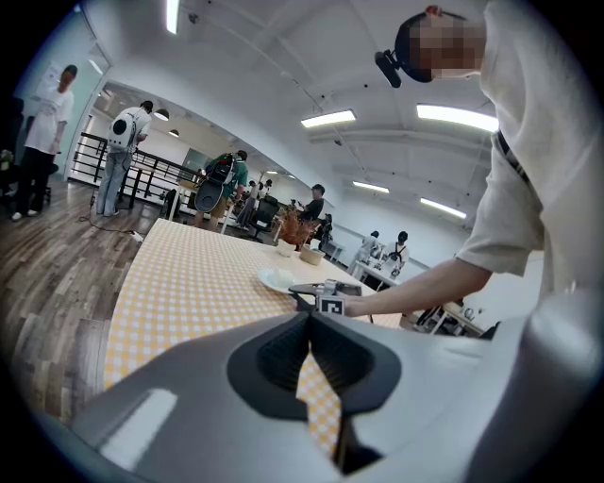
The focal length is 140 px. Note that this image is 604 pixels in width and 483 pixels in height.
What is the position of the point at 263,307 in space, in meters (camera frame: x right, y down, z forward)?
(-0.106, 0.171, 0.336)

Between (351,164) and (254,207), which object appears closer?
(254,207)

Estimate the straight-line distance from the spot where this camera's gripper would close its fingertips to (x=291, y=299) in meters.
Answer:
0.349

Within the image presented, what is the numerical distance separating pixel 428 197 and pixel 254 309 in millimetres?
5378

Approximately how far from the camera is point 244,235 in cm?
342.0

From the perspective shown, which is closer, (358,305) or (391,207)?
(358,305)

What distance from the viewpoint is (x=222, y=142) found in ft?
12.315

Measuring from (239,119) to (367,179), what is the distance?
4402 mm

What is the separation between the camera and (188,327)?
0.575 feet

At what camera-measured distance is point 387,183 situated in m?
4.274

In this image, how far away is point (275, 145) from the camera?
3564 mm

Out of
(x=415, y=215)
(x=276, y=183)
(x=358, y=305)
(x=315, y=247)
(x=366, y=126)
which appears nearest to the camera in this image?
(x=358, y=305)

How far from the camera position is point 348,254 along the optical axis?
5.506 m

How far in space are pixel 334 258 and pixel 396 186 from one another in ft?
11.750

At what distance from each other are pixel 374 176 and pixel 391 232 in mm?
2050

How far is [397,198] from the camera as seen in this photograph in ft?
14.646

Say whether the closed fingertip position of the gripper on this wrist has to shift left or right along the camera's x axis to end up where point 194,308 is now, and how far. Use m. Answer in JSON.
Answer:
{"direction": "left", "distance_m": 0.221}

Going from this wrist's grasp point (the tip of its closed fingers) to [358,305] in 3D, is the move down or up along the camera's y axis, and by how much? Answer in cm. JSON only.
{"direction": "down", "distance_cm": 10.3}

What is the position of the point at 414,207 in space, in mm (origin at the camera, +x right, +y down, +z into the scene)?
(3819, -1161, 4200)

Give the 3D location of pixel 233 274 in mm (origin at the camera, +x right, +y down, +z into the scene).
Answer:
(-222, 108, 407)

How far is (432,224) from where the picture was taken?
3.805 metres

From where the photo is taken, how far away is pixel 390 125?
7.570ft

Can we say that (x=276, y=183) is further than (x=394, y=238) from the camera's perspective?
Yes

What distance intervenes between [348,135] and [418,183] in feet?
7.976

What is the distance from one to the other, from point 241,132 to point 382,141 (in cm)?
336.3

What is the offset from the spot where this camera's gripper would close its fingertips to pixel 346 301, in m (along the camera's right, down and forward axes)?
(0.094, 0.098, 0.218)

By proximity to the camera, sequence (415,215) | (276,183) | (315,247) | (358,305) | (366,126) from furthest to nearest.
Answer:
(276,183), (415,215), (366,126), (315,247), (358,305)
